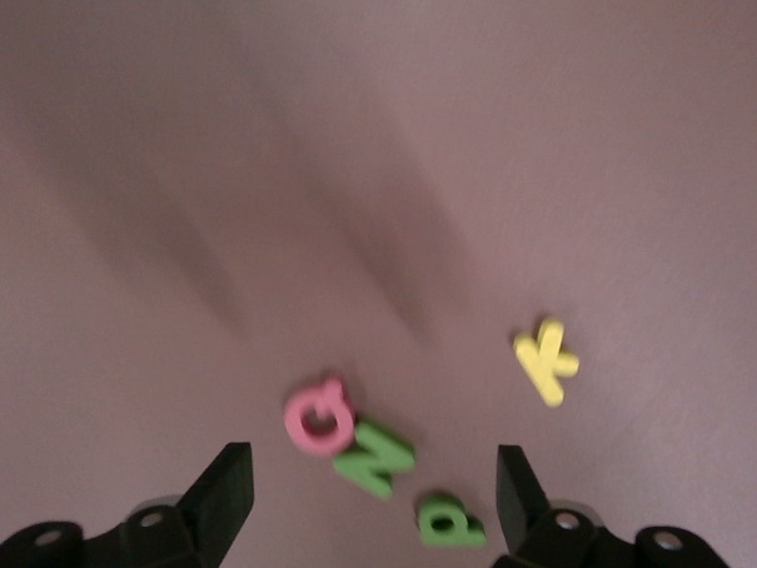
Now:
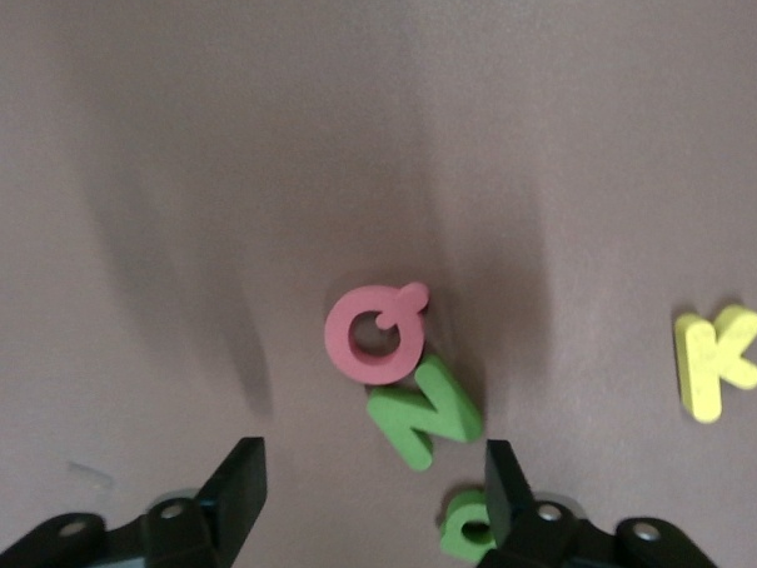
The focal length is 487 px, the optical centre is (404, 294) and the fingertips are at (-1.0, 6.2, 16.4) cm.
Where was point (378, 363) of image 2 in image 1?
[328, 439]
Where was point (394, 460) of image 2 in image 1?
[365, 496]
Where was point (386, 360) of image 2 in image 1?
[333, 436]
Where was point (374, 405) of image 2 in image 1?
[339, 466]
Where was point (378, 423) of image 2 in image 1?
[345, 476]
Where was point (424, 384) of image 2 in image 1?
[365, 442]
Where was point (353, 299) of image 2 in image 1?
[295, 405]
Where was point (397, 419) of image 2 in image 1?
[358, 470]
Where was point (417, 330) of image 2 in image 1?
[344, 410]
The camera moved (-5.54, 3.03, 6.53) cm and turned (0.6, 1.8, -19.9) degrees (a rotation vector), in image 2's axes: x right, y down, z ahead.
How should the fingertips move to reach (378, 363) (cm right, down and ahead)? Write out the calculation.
Same point in image 1: (328, 439)
Lens distortion: small
Corrected for the turn = (328, 439) rotated by (-0.6, -1.8, 19.9) degrees = (266, 408)
Parallax in x = 266 - 378 = -112 px
Pixels from centre = 266 - 404 = -138 px
Depth = (focal length × move right - pixels from centre × move ahead) / parallax = (487 × (-5.54) - (-138) × 6.53) / (-112) = (-2697.98 - (-901.14)) / (-112) = -1796.84 / (-112) = 16.0 cm
Right of the camera = (x - centre x) × depth / focal length = (378 - 404) × 16.0 / 487 = -0.9 cm
Down from the camera = (y - centre y) × depth / focal length = (363 - 294) × 16.0 / 487 = 2.3 cm
Offset = (right, down, depth) - fingertips = (-0.9, 2.3, 16.0) - (-1.0, 6.2, 16.4) = (0.1, -3.9, -0.4) cm
Would the fingertips close on that exact spot? no
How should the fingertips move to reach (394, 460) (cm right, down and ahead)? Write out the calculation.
Same point in image 1: (365, 496)
Lens distortion: small
Corrected for the turn = (365, 496) rotated by (-0.6, -1.8, 19.9) degrees = (282, 475)
Parallax in x = 282 - 394 = -112 px
Pixels from centre = 282 - 404 = -122 px
Depth = (focal length × move right - pixels from centre × move ahead) / parallax = (487 × (-5.54) - (-122) × 6.53) / (-112) = (-2697.98 - (-796.66)) / (-112) = -1901.32 / (-112) = 17.0 cm
Right of the camera = (x - centre x) × depth / focal length = (394 - 404) × 17.0 / 487 = -0.3 cm
Down from the camera = (y - centre y) × depth / focal length = (460 - 294) × 17.0 / 487 = 5.8 cm
Offset = (right, down, depth) - fingertips = (-0.3, 5.8, 17.0) - (-1.0, 6.2, 16.4) = (0.7, -0.4, 0.6) cm
Would the fingertips close on that exact spot? maybe
